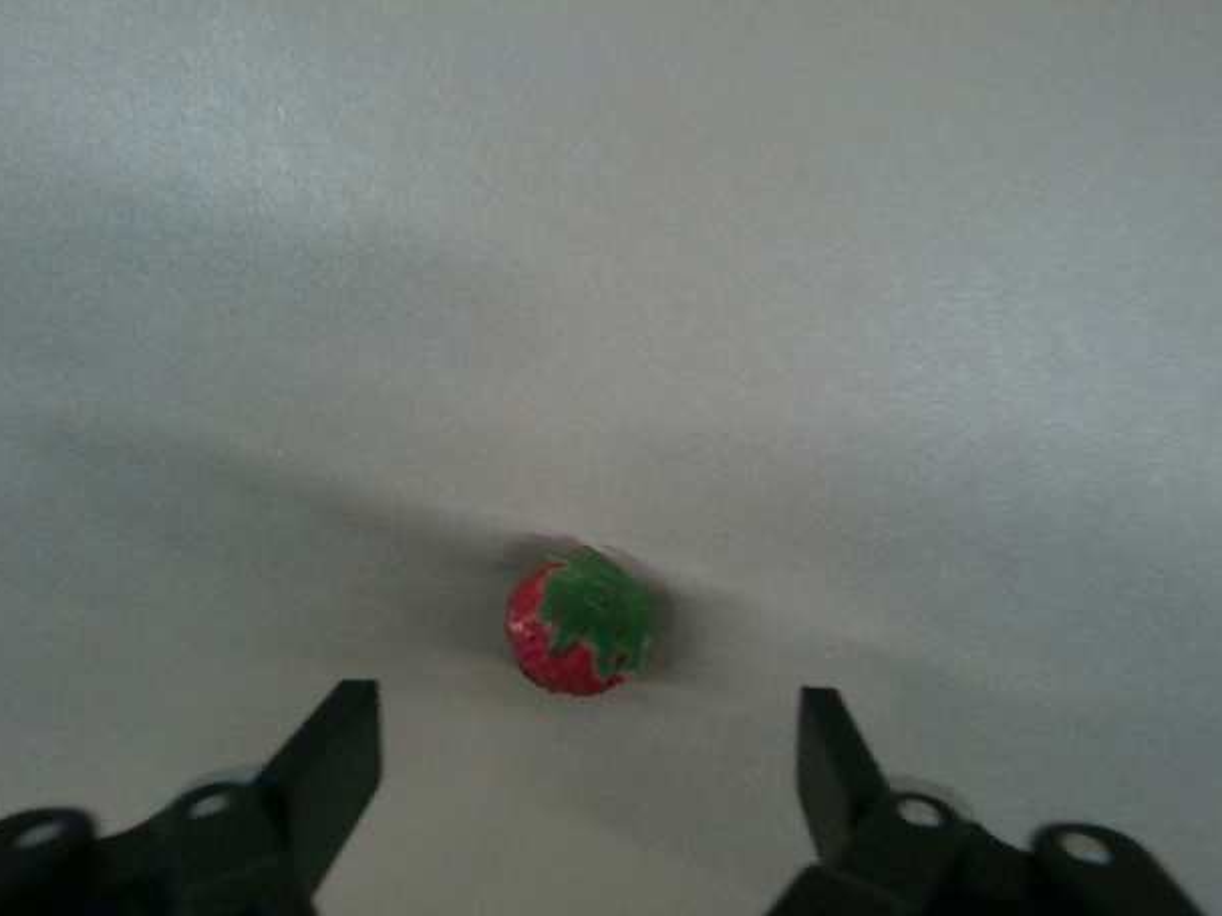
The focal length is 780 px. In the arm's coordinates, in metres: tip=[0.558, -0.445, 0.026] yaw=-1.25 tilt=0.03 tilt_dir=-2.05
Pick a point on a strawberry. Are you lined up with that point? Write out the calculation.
Strawberry: pixel (580, 619)
Spot straight below the gripper: (594, 681)
Error right in the image ≈ -0.001 m
Error up in the image ≈ 0.026 m
Image right, in the arm's axes = (cos(yaw), sin(yaw)) = (cos(-1.25), sin(-1.25)) = (0.315, -0.949)
Image up, in the arm's axes = (-sin(yaw), cos(yaw)) = (0.949, 0.315)
Move = error right * image right + error up * image up = -0.001 * (0.315, -0.949) + 0.026 * (0.949, 0.315) = (0.024, 0.009) m
New position = tip + move = (0.558, -0.445) + (0.024, 0.009) = (0.582, -0.436) m
Length of the move = sqrt(0.024^2 + 0.009^2) = 0.026 m
Lined up (within 0.02 m)? 0.026 >= 0.02, so no
